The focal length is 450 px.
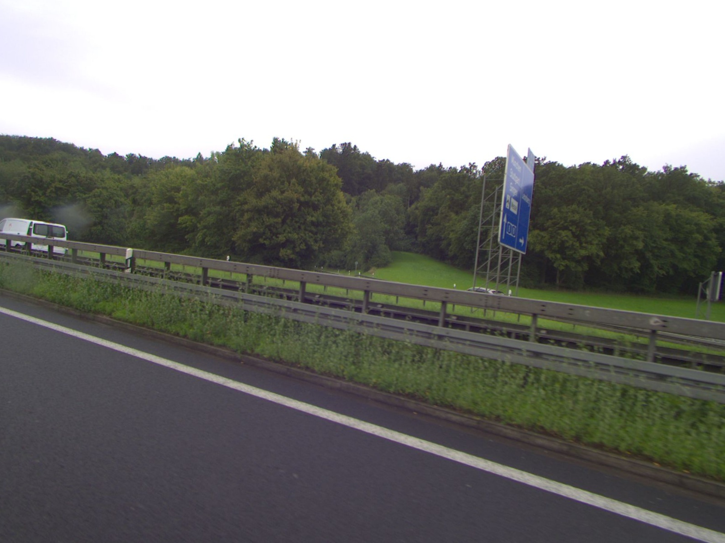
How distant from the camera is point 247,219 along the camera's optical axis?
3561 cm

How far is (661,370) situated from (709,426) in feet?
2.22

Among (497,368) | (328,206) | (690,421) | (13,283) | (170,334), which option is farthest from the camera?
(328,206)

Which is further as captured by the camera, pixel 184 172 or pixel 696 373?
pixel 184 172

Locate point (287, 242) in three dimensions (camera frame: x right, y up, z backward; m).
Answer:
(-6.27, 2.30, -36.96)

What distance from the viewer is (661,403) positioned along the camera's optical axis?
17.5 ft

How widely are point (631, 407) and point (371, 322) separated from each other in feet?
11.6

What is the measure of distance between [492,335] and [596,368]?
1279 mm

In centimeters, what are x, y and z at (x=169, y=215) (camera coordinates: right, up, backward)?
(-2330, 654, -5290)

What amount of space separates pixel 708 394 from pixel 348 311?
482 centimetres

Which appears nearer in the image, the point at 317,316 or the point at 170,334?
the point at 317,316

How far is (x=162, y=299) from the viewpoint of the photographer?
30.1ft

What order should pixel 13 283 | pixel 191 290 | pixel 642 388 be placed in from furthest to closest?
pixel 13 283, pixel 191 290, pixel 642 388

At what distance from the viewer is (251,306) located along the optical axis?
27.3ft

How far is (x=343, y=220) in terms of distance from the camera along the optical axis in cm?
3702

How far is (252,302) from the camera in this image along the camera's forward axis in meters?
8.38

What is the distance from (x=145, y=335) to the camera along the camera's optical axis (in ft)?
28.3

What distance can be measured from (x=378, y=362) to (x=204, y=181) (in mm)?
40091

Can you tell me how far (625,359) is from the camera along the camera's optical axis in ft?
18.0

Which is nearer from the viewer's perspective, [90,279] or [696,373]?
[696,373]

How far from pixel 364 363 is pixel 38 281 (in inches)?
401

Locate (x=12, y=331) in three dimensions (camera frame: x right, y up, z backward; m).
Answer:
(-5.74, -0.95, -7.00)

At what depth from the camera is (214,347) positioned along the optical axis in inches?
305
